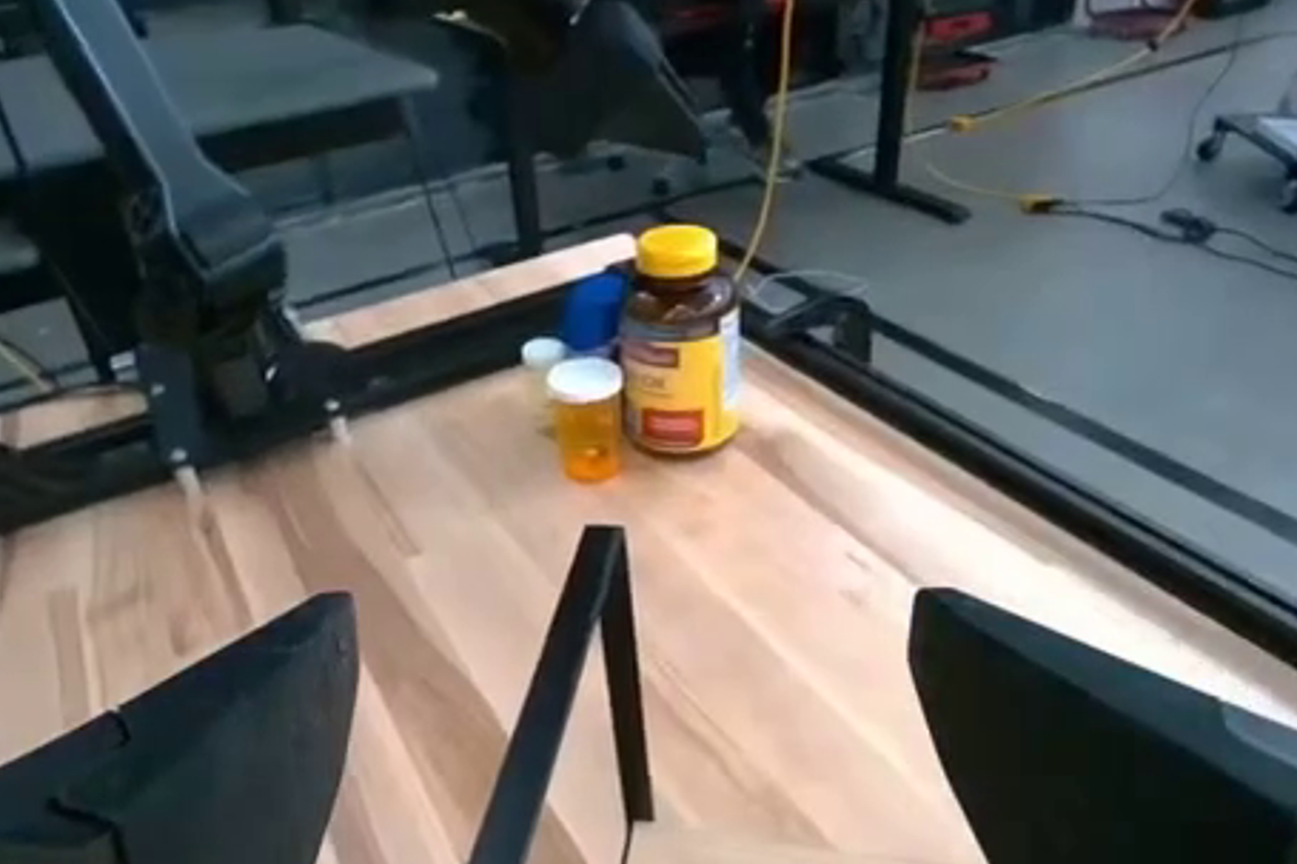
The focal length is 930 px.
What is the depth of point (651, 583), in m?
0.50
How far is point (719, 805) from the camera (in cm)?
38.0
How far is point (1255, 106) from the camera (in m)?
3.36
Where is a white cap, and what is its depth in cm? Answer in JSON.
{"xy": [582, 380], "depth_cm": 55.7}
